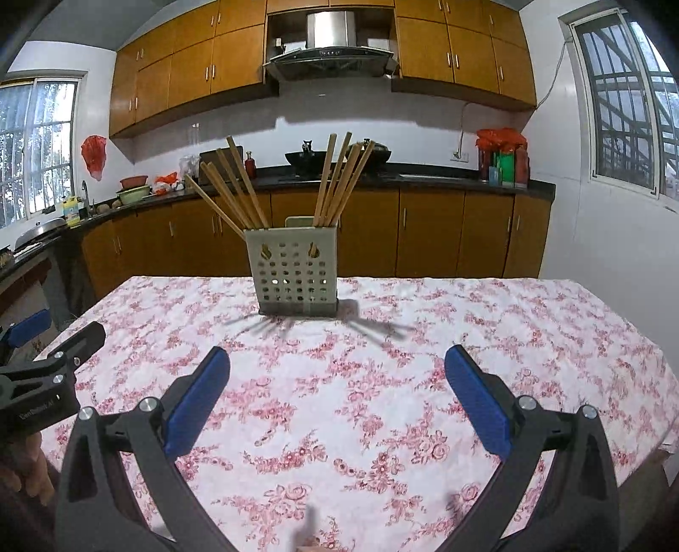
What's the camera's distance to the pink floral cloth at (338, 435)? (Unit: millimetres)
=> Maybe 214 millimetres.
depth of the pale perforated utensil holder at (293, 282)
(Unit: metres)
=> Maybe 0.388 metres.
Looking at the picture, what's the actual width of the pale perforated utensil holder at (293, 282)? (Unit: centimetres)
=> Around 13.0 centimetres, I'd say.
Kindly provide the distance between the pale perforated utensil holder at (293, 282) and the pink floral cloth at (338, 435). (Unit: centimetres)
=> approx 23.4 centimetres
